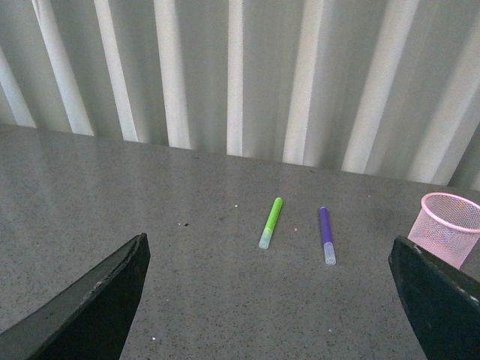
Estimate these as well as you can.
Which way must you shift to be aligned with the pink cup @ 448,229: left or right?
Right.
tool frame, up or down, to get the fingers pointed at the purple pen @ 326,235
Down.
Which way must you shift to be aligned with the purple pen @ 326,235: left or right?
Right.
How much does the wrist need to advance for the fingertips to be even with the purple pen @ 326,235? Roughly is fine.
31 cm.
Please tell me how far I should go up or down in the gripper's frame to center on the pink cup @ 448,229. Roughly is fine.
Down by 19 cm.
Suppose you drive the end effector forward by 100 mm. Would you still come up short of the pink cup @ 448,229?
Yep.
